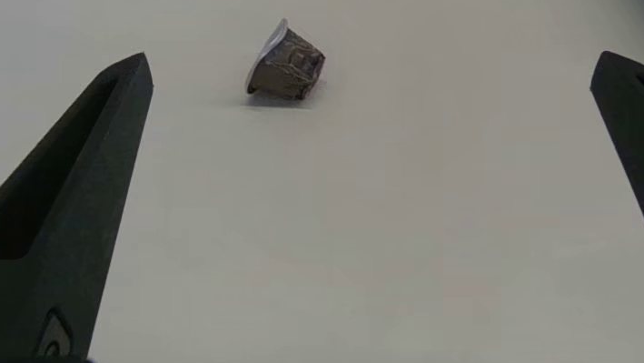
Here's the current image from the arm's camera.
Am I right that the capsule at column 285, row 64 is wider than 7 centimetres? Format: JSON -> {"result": false}
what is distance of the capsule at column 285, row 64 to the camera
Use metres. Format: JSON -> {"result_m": 0.252}
